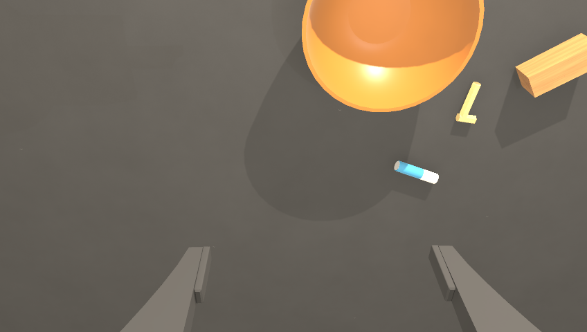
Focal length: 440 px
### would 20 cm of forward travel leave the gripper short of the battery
Yes.

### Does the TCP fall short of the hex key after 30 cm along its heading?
No.

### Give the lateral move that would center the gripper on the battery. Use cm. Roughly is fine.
11 cm to the right.

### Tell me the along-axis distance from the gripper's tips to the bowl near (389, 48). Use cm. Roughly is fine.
25 cm.

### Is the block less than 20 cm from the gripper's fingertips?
No.

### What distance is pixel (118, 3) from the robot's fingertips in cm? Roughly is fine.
29 cm.

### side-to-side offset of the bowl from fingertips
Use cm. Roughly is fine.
7 cm to the right.

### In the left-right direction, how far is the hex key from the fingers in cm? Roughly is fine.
15 cm to the right.

